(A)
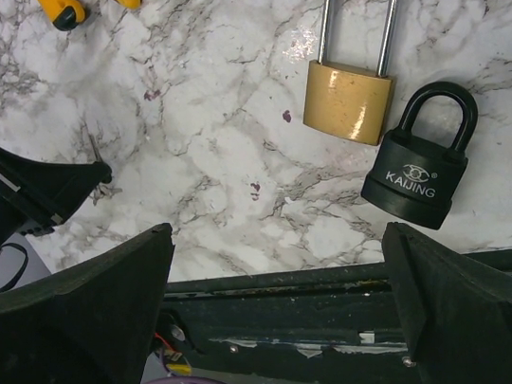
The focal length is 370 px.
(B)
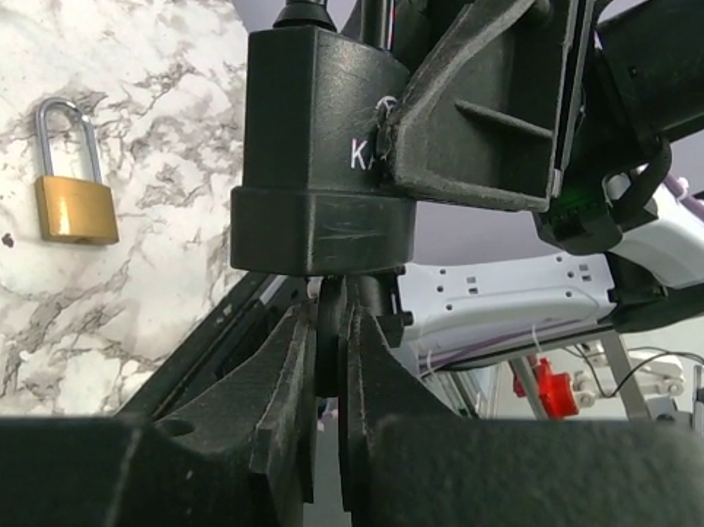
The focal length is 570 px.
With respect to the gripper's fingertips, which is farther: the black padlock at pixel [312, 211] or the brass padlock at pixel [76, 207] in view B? The brass padlock.
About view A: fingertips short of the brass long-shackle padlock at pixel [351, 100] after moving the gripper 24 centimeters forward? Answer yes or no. No.
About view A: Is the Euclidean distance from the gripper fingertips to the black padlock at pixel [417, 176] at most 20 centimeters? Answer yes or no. Yes.
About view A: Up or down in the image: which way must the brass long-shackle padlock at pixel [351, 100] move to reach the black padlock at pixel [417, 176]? Down.
